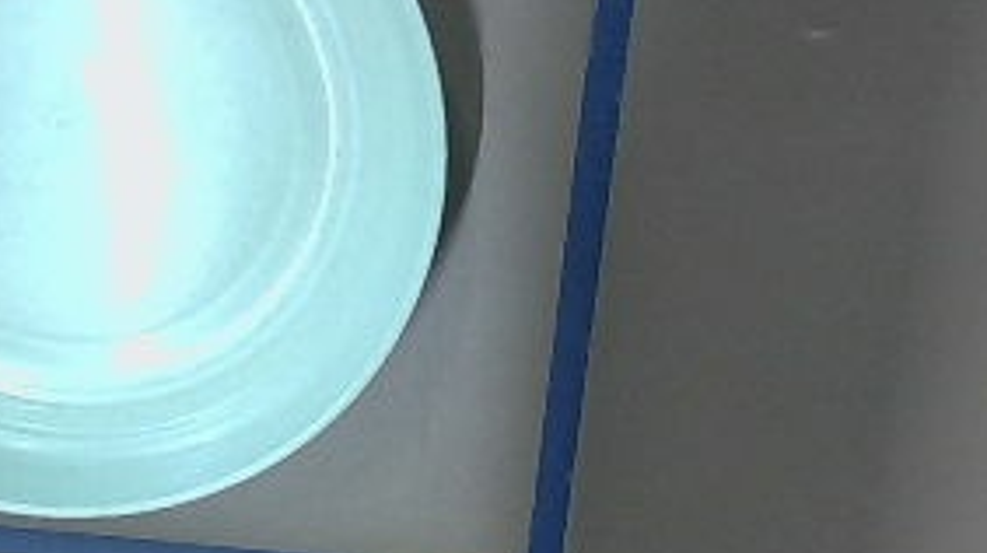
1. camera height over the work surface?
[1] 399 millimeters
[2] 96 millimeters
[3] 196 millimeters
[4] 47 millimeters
[1] 399 millimeters
